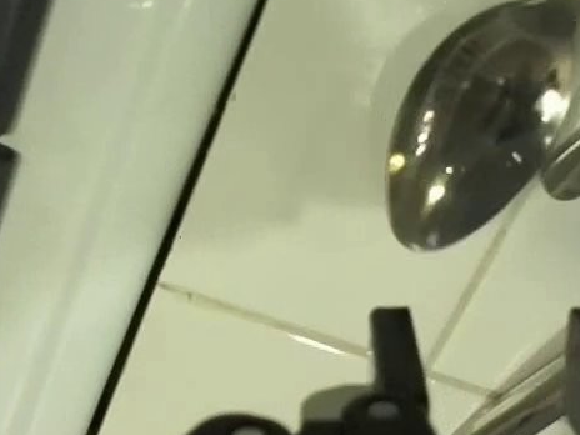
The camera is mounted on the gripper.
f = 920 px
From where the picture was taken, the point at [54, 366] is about 10.4 in away.
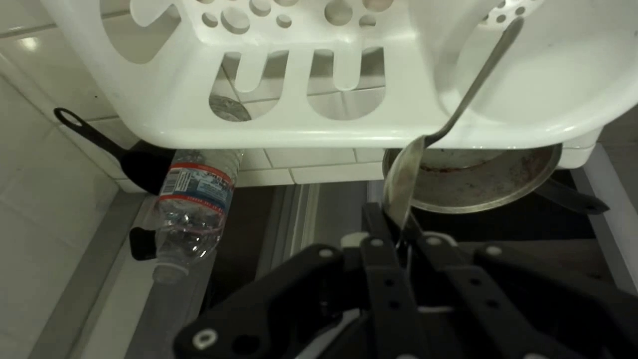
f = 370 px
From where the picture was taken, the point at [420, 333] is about 3.0 in away.
